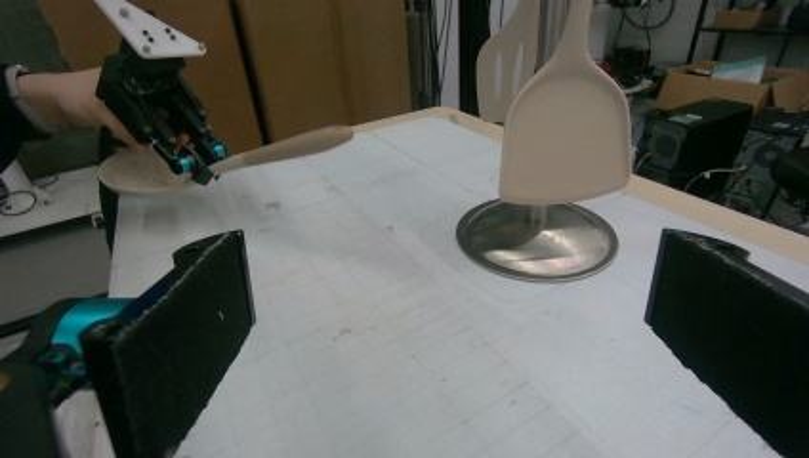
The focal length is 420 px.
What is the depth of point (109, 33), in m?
1.53
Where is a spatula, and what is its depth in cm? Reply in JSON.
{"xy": [565, 134], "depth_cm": 29.4}
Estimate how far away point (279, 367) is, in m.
0.28
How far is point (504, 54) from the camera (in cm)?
35.4
